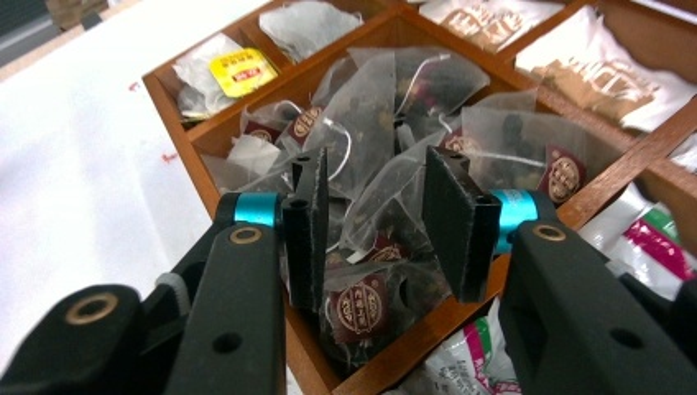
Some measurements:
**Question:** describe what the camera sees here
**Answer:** A black two-jaw gripper is open over a divided wooden box holding mesh tea bags with dark red tags and various small packets, on a white surface.

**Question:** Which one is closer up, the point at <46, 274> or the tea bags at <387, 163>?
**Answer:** the tea bags at <387, 163>

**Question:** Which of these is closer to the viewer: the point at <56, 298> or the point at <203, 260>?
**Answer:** the point at <203, 260>

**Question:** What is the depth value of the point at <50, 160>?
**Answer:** approximately 25.9 cm

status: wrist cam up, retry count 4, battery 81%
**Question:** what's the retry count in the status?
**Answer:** 4 retries

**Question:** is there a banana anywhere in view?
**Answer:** No, no banana in view.

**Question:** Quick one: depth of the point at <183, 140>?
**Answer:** approximately 16.3 cm

